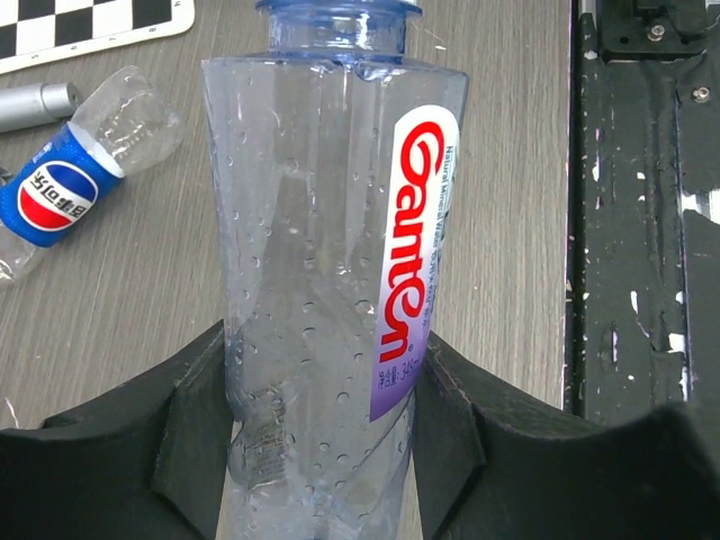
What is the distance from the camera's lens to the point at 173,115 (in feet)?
1.14

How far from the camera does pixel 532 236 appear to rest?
339 millimetres

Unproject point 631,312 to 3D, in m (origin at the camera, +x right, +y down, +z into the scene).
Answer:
(0.173, 0.027, 0.321)

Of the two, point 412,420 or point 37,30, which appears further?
point 37,30

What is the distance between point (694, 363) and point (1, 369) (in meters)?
0.47

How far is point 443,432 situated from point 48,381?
1.125 feet

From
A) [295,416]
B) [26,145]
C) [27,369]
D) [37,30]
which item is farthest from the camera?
[37,30]

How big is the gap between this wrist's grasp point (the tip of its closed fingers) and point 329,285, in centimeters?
5.9

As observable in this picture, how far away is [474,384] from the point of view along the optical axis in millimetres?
95

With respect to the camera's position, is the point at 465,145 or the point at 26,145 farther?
the point at 26,145

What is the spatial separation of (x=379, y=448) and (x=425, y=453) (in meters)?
0.01

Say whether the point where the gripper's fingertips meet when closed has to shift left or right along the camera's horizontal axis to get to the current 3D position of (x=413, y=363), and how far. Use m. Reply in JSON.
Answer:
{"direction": "right", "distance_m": 0.025}

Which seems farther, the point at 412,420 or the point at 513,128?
the point at 513,128

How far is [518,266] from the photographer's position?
335 millimetres

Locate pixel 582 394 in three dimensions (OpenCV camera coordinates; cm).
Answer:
(13.8, 7.7, 31.1)

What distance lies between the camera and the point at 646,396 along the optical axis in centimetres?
30.7

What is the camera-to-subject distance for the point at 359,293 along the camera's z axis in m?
0.09

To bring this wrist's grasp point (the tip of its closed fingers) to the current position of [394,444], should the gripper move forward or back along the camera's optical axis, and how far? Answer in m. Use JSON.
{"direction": "back", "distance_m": 0.037}

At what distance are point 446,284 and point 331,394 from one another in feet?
0.80

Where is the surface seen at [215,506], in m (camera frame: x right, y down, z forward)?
(-0.035, 0.057, 0.115)

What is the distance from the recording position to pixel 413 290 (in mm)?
98

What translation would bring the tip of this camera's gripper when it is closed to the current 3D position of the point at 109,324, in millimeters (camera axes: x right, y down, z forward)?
(-170, 21, 195)

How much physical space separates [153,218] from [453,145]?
12.70 inches

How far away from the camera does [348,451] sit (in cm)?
10.5

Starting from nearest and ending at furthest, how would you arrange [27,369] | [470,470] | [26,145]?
[470,470]
[27,369]
[26,145]

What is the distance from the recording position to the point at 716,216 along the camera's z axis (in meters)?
0.33

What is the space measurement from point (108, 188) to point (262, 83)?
316 millimetres
